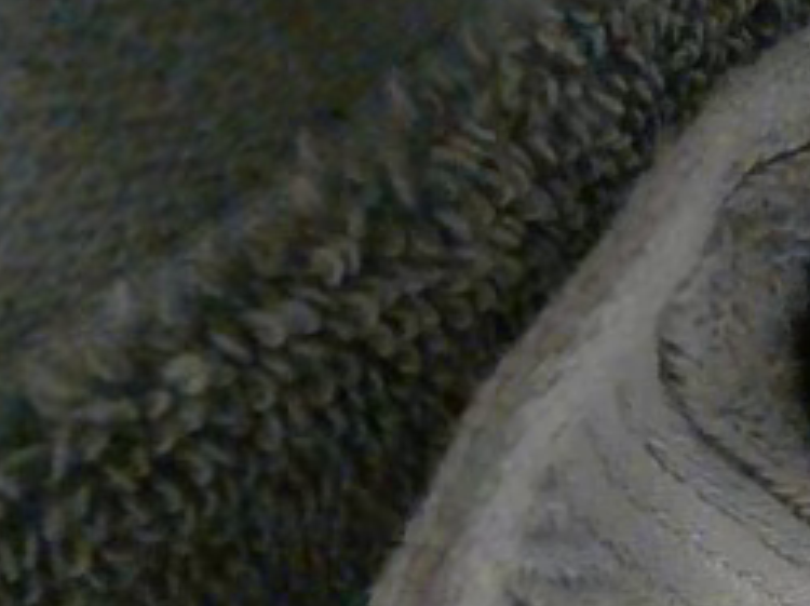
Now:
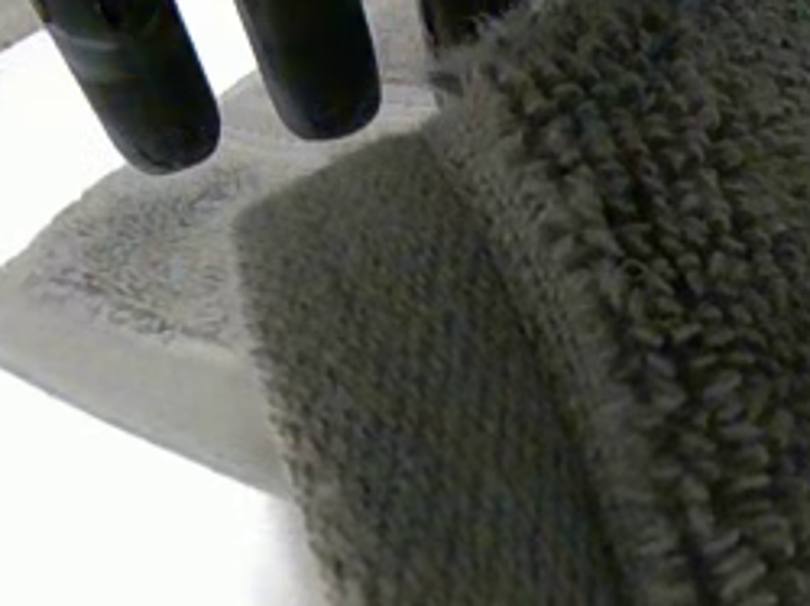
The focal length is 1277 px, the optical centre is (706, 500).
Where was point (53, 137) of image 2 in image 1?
out of view
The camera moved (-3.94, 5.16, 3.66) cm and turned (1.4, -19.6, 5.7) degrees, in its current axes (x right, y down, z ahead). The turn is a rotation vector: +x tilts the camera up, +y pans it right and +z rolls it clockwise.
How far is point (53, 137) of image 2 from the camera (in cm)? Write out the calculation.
Same point in image 1: out of view, so can't triangulate
Depth by eye ~ 49.0 cm
